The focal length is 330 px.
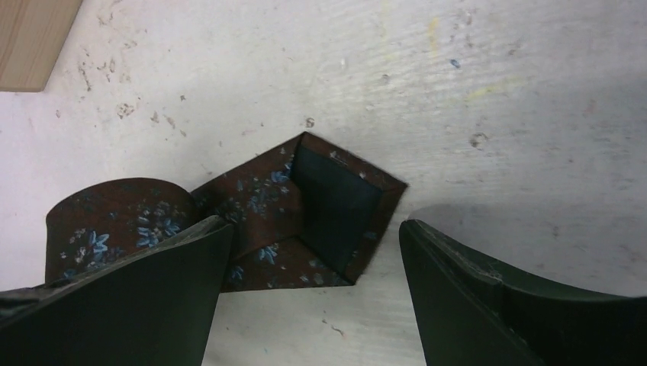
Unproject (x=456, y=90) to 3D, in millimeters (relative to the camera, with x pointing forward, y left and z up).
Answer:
(132, -54, 37)

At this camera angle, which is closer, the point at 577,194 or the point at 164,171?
the point at 577,194

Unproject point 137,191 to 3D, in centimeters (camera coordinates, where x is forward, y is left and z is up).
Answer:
(17.0, 9.5, -0.5)

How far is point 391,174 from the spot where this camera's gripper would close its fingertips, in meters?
0.041

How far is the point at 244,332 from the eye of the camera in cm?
22.6

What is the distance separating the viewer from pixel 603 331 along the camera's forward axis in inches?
1.86

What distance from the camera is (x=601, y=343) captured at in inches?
1.90

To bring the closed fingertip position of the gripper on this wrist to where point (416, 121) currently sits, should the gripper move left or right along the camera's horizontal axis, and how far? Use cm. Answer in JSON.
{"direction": "right", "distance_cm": 4.4}

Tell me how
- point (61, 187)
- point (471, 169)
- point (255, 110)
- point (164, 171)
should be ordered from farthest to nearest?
point (61, 187), point (164, 171), point (255, 110), point (471, 169)

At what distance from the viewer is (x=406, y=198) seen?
151mm

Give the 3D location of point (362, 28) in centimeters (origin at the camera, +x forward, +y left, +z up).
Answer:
(14.5, -1.8, 6.8)

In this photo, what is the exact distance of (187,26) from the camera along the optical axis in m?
0.195

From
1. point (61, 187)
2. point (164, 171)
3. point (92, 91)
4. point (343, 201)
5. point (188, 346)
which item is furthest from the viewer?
point (61, 187)

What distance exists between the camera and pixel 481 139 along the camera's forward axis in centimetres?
13.1

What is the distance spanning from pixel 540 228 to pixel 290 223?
0.110 metres

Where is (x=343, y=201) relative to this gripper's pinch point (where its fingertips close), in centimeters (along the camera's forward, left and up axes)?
(1.2, -1.4, 0.9)

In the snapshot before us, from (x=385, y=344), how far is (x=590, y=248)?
0.103m

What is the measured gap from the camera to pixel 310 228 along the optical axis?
0.174 meters

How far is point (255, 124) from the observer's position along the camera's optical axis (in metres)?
0.185

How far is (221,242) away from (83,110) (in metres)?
0.220

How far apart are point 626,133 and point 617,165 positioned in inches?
0.42

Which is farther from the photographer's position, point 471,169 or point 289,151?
point 289,151

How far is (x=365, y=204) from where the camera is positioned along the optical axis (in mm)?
157

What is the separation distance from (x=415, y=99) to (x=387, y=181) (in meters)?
0.038

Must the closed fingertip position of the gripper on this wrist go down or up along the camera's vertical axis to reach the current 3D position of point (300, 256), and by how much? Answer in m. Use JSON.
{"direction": "down", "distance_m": 0.021}

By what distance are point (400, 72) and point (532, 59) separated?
0.158 ft
